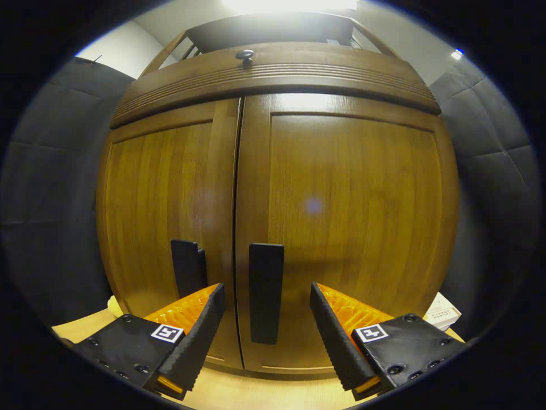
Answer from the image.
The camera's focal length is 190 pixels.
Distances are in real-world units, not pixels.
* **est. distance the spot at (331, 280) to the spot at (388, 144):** 180 millimeters
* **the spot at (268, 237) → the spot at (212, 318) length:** 106 millimeters
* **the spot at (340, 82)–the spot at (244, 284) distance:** 296 millimeters
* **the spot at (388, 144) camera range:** 163 millimeters
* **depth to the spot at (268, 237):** 183 millimeters
